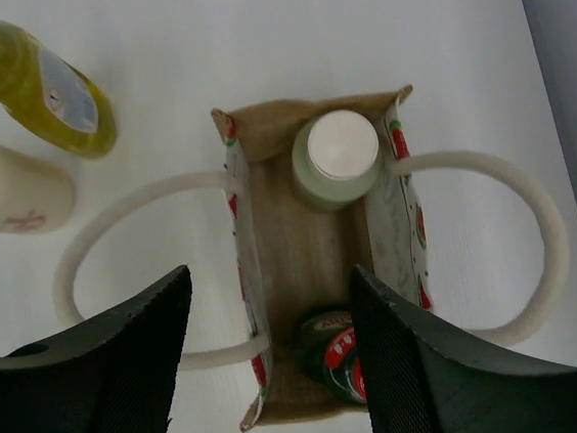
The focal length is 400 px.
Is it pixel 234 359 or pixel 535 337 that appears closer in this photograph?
pixel 234 359

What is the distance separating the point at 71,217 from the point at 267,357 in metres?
0.266

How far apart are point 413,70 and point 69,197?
391 mm

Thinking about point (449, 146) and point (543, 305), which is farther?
point (449, 146)

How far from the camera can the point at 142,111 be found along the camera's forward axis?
429 mm

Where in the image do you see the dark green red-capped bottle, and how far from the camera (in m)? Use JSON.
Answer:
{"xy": [331, 352], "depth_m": 0.254}

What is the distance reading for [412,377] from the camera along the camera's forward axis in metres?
0.078

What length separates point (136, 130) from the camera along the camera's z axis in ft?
1.402

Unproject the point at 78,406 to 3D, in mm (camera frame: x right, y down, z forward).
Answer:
(-33, 30, 62)

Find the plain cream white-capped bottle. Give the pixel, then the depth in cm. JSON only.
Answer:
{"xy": [339, 150], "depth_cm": 27.0}

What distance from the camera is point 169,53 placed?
435 millimetres

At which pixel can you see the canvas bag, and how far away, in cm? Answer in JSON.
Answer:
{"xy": [309, 105], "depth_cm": 27.5}

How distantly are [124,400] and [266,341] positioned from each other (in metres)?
0.203

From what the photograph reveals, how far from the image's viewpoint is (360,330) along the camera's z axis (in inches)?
4.94

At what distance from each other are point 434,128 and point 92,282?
398 mm

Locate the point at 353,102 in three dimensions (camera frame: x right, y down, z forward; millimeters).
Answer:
(44, -77, 274)

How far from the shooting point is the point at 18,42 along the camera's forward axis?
0.277 meters

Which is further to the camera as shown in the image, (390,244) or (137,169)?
(137,169)

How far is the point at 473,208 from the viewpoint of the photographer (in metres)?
0.428

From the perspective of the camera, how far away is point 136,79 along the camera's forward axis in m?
0.432
